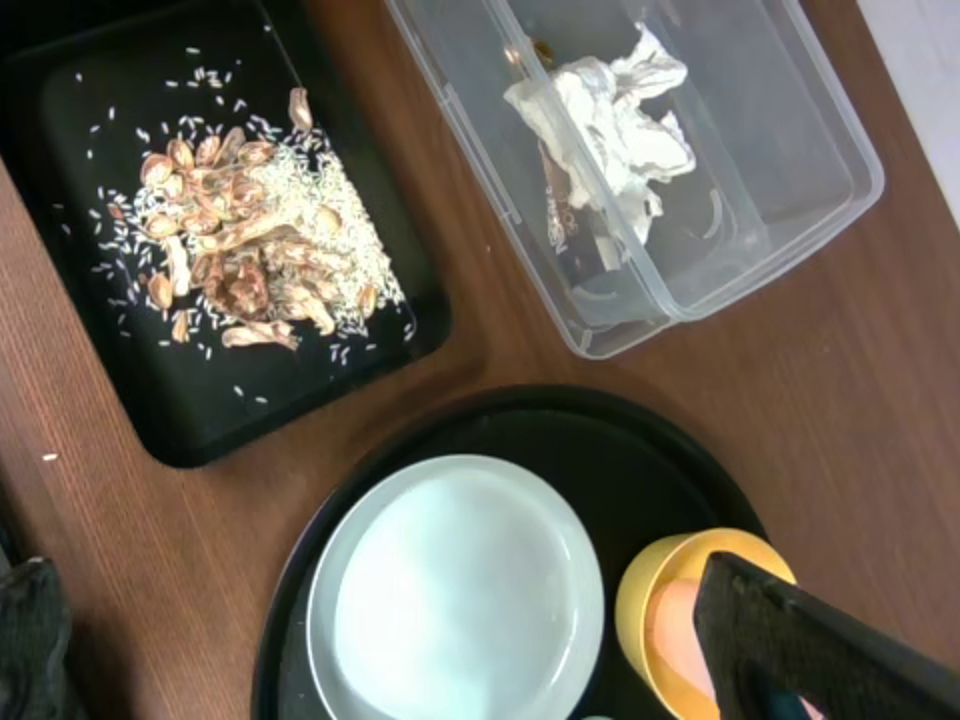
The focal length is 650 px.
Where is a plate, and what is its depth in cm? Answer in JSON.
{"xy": [445, 561], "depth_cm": 39.9}
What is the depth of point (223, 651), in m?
0.364
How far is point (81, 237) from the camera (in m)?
0.365
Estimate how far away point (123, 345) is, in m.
0.366
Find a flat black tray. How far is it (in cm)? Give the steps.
Location: (47, 121)
Edges: (49, 251), (353, 102)
Apparent size = √((353 − 49)² + (251 − 102)²) = 339 px
Actual size ≈ 20.1 cm
Distance from the camera = focal length × actual size / apparent size = 650 × 20.1 / 339 = 38.5 cm
